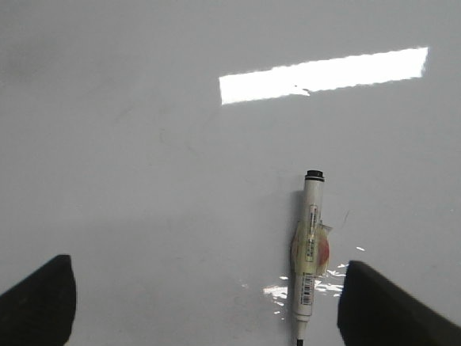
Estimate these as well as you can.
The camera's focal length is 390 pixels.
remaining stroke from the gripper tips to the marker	16.6cm.
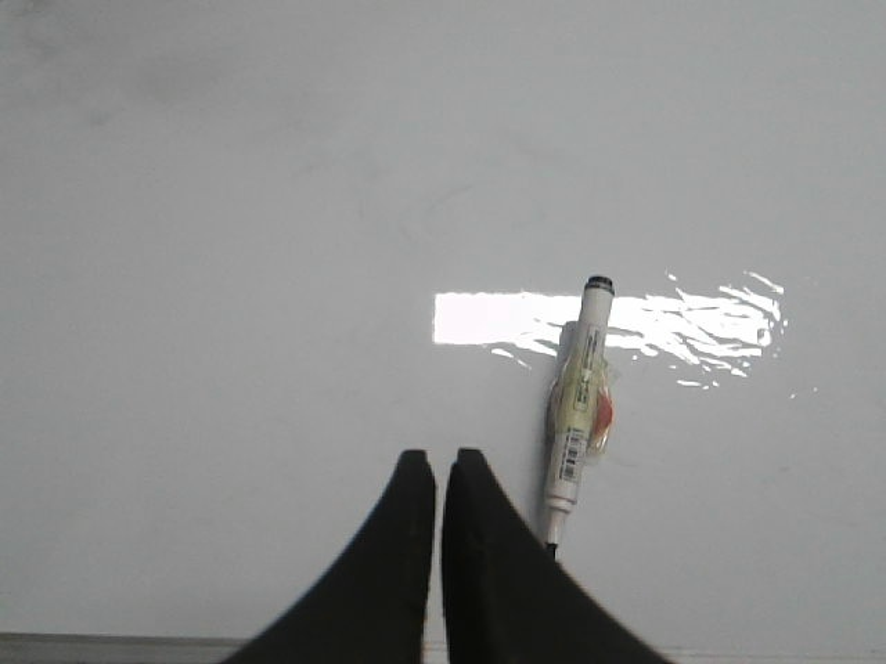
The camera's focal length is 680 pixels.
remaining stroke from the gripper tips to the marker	18.0cm.
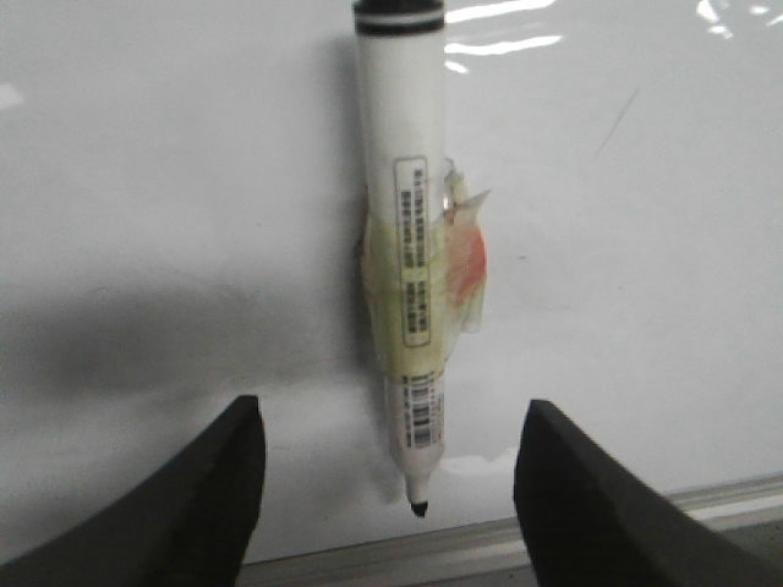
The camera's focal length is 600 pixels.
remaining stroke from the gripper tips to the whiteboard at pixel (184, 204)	3.1cm.
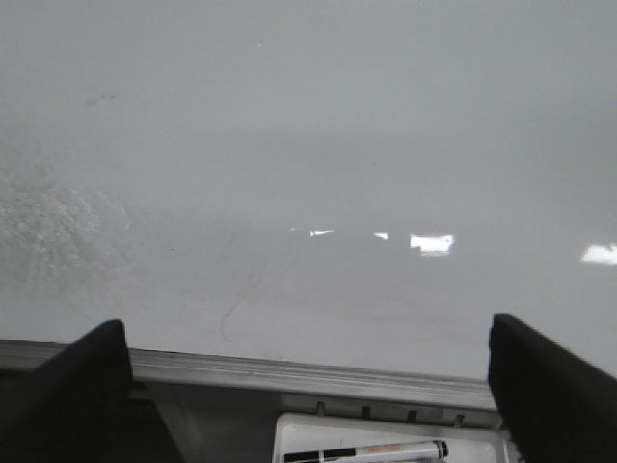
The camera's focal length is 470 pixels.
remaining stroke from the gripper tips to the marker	22.0cm.
